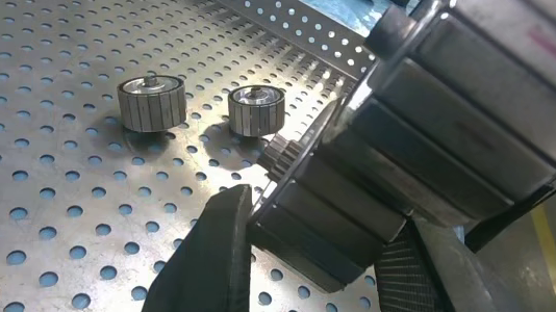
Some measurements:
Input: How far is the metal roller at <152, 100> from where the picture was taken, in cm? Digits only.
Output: 20.0
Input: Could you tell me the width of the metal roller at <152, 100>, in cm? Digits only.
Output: 3.2
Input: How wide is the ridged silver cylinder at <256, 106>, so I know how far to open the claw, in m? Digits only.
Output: 0.033
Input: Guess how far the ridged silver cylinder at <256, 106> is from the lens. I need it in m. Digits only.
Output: 0.229
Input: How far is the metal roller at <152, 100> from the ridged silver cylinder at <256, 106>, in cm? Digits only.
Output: 5.8
